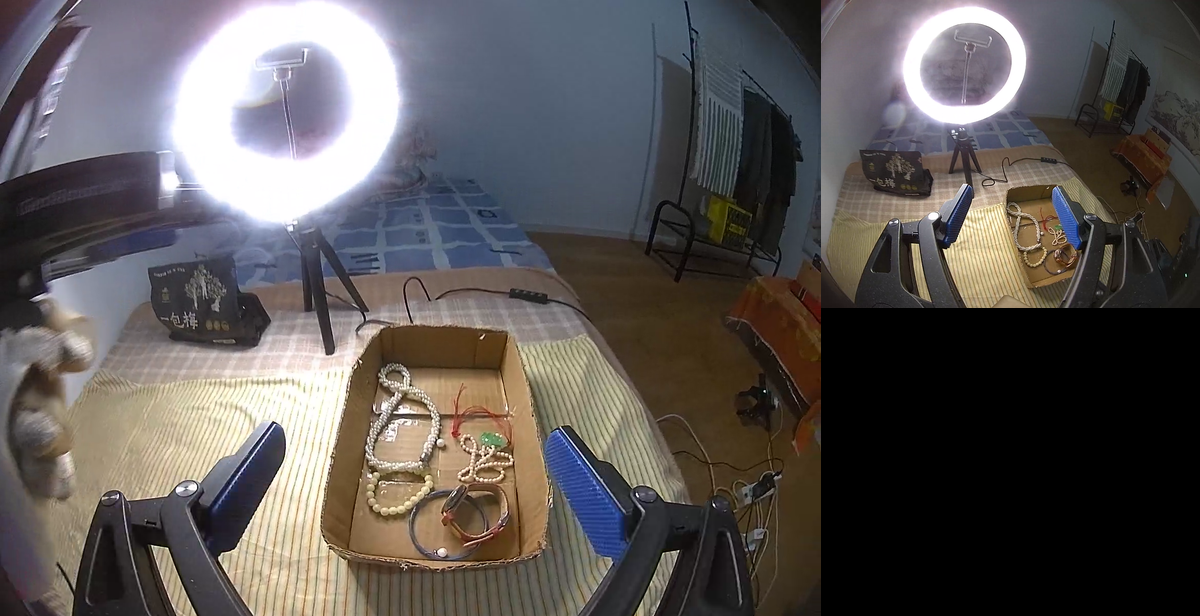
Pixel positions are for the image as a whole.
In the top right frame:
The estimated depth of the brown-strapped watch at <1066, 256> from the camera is 28 centimeters.
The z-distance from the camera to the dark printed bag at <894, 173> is 31 centimeters.
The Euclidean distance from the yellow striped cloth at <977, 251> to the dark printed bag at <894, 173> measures 30 centimeters.
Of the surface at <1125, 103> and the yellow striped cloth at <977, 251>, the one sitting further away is the surface at <1125, 103>.
